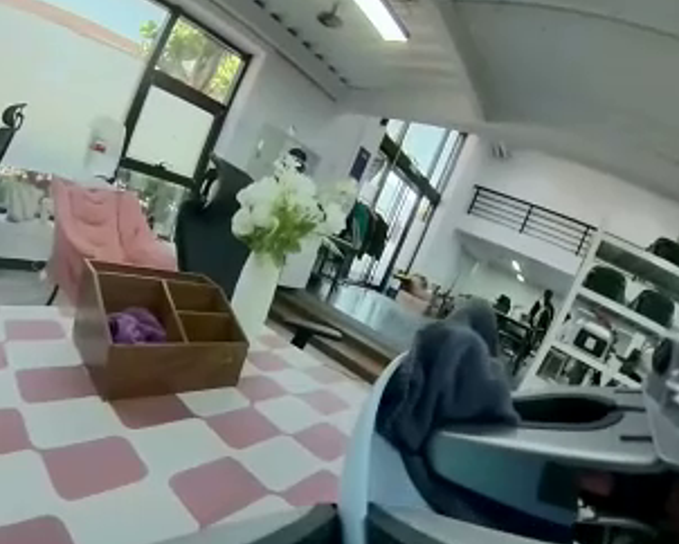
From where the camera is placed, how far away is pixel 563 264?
4.267 metres

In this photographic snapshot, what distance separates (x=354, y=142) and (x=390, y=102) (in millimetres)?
940

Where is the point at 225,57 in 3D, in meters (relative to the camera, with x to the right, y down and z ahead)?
(-1.140, -2.235, 3.242)

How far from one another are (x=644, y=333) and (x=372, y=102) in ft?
11.788

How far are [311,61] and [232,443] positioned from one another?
4172 mm

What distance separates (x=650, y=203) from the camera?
11.841 ft

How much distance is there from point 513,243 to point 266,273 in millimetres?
4866

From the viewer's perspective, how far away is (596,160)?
8.509ft

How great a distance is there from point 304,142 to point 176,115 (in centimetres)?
132.7

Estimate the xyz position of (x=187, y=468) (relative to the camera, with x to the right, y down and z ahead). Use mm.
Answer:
(-148, 183, 274)

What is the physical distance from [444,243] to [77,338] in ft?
17.547

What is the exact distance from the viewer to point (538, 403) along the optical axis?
6.40 inches

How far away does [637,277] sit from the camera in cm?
221.5

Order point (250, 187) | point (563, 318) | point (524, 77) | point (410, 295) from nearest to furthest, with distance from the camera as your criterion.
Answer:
point (250, 187), point (563, 318), point (524, 77), point (410, 295)

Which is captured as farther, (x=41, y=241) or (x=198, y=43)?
(x=198, y=43)

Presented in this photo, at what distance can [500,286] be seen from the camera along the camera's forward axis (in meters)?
4.810

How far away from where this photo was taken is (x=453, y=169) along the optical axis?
16.581 feet

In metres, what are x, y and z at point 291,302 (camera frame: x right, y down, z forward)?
(-0.546, 0.334, 3.805)

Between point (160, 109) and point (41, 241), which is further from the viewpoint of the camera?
point (160, 109)

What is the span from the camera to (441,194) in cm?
516.6

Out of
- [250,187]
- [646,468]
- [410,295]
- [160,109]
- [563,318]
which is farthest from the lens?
[410,295]

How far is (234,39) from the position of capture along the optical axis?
3.112 m
